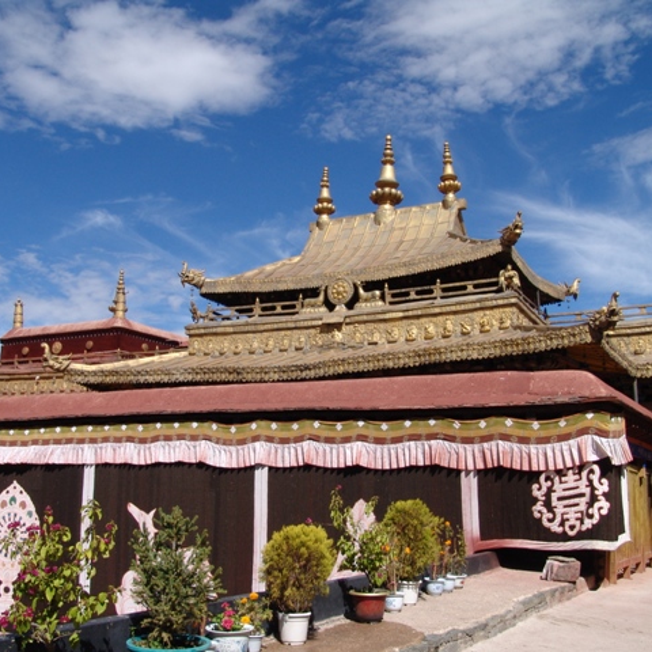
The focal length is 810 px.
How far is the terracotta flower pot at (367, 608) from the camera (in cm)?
725.8
